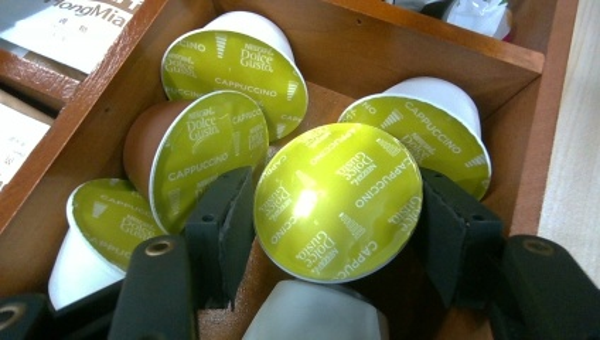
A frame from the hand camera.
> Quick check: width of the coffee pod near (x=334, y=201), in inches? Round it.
2 inches
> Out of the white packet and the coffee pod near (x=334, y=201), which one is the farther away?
the white packet
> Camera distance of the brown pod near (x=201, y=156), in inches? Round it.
4 inches
